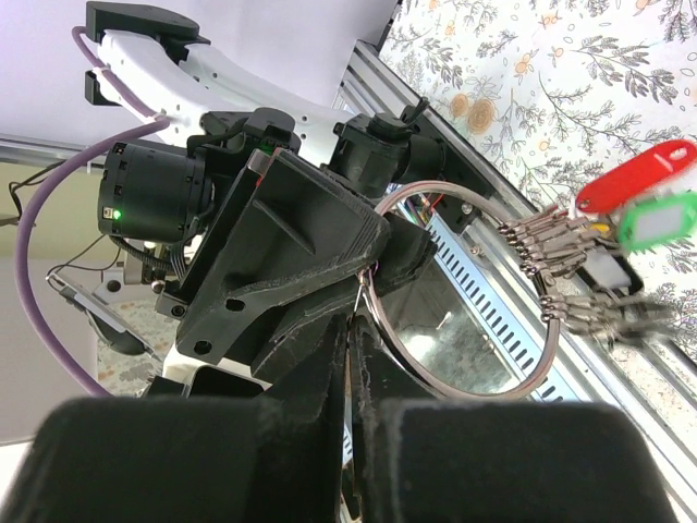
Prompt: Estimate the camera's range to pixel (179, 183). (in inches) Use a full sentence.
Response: The estimated depth of pixel (179, 183) from the camera is 9.7 in.

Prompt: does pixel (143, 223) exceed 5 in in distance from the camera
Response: Yes.

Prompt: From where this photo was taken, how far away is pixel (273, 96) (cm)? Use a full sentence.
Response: Pixel (273, 96) appears at a camera distance of 45.3 cm.

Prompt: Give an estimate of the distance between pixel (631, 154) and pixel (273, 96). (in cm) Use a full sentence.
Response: The segment joining pixel (631, 154) and pixel (273, 96) has a length of 34.5 cm.

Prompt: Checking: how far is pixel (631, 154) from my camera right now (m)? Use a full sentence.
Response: From the viewpoint of this photo, pixel (631, 154) is 0.356 m away.

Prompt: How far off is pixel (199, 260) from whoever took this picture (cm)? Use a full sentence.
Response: Pixel (199, 260) is at a depth of 20.0 cm.

